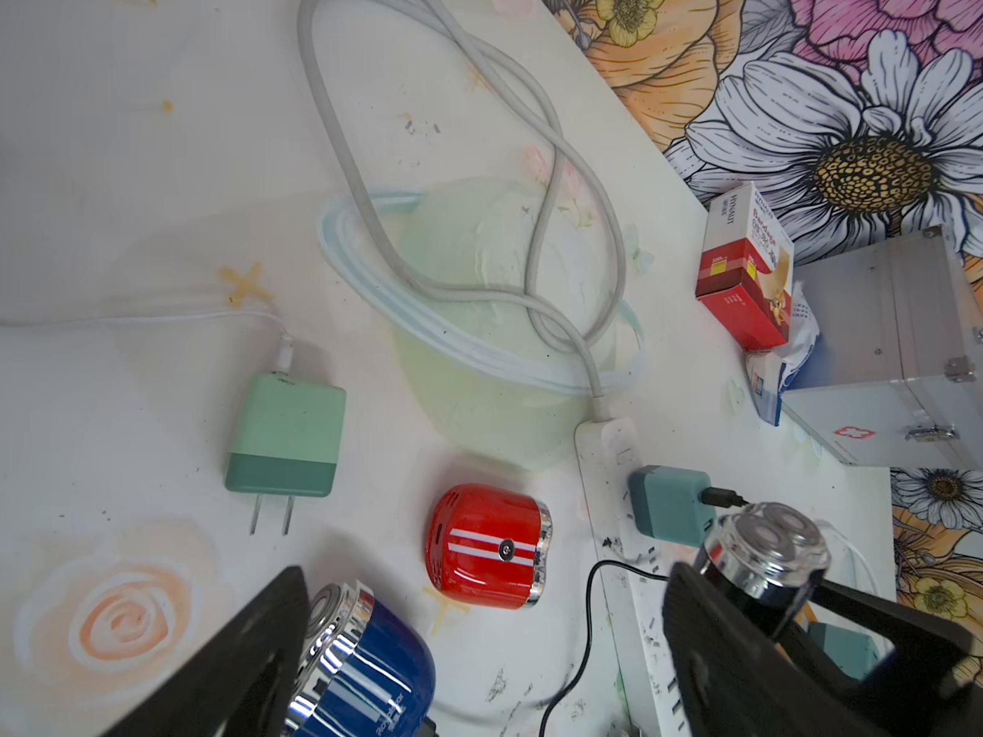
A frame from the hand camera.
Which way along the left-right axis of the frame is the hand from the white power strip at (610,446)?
left

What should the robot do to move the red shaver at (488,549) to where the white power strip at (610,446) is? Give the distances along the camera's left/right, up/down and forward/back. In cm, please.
right by 8.4 centimetres, up by 3.5 centimetres, forward by 7.4 centimetres

